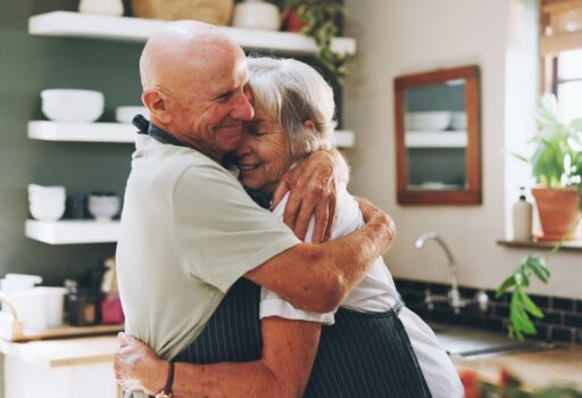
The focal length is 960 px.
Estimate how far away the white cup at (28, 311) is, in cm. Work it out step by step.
Opposite edges: (33, 288), (33, 331)
Actual span ≈ 17.5 cm
Span in pixels = 331 - 288 = 43 px
Distance = focal length × actual span / span in pixels = 960 × 17.5 / 43 = 390.7 cm
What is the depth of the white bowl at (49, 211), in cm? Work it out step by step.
Opposite edges: (29, 209), (65, 210)
Actual span ≈ 15.0 cm
Span in pixels = √((65 - 29)² + (210 - 209)²) = 36 px
Distance = focal length × actual span / span in pixels = 960 × 15.0 / 36 = 400.0 cm
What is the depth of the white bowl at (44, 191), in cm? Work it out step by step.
Opposite edges: (27, 189), (65, 192)
Actual span ≈ 16.0 cm
Span in pixels = √((65 - 27)² + (192 - 189)²) = 38 px
Distance = focal length × actual span / span in pixels = 960 × 16.0 / 38 = 404.2 cm
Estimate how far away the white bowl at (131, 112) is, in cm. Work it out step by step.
Opposite edges: (115, 114), (149, 114)
Actual span ≈ 14.7 cm
Span in pixels = 149 - 115 = 34 px
Distance = focal length × actual span / span in pixels = 960 × 14.7 / 34 = 415.1 cm
